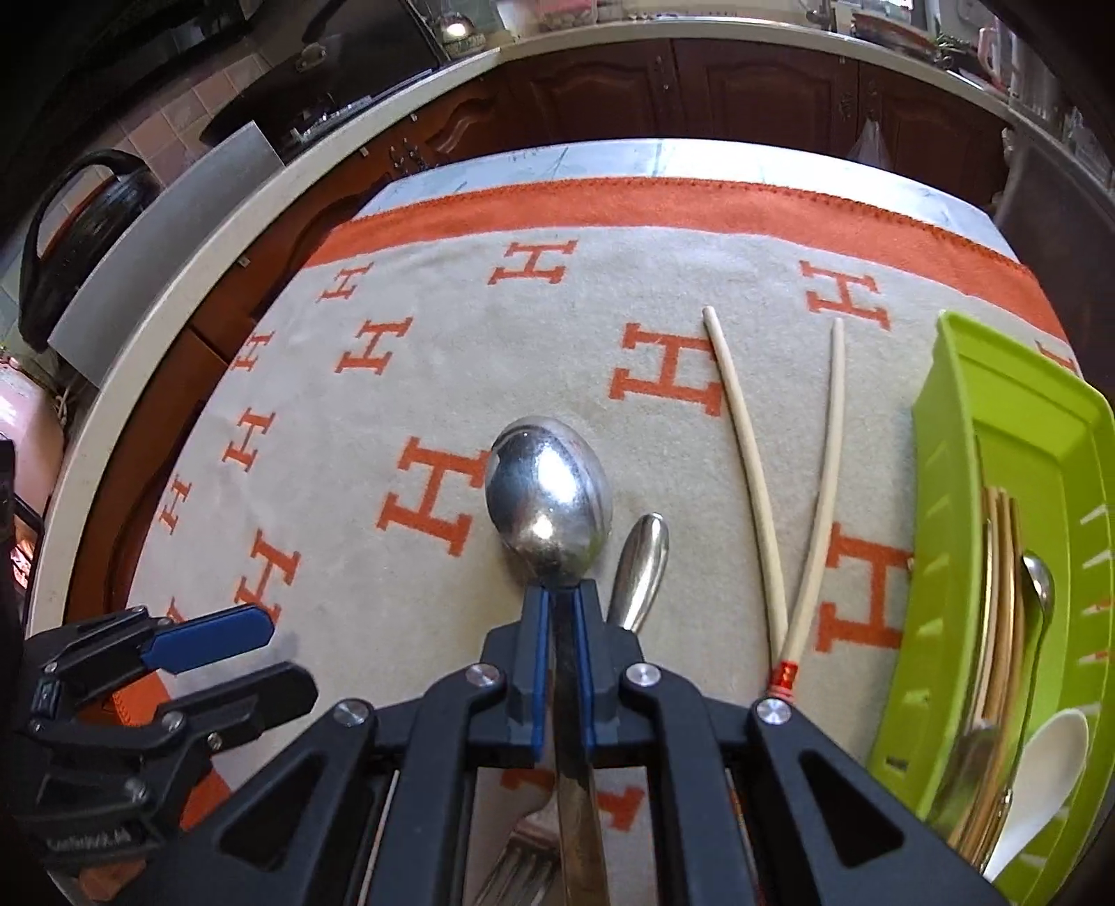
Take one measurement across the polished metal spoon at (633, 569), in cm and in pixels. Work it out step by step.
Real span ≈ 1.5 cm
Endpoints: (617, 565), (662, 577)
Span in the image = √((662 - 617)² + (577 - 565)²) = 47 px
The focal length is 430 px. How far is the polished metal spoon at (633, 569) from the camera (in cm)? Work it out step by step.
Depth = focal length · real span / span in the image = 430 · 1.5 / 47 = 13.7 cm
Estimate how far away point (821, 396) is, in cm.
14.6
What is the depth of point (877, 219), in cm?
18.4
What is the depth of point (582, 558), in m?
0.12
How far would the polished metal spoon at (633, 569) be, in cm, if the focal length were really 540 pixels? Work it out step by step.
Depth = focal length · real span / span in the image = 540 · 1.5 / 47 = 17.2 cm
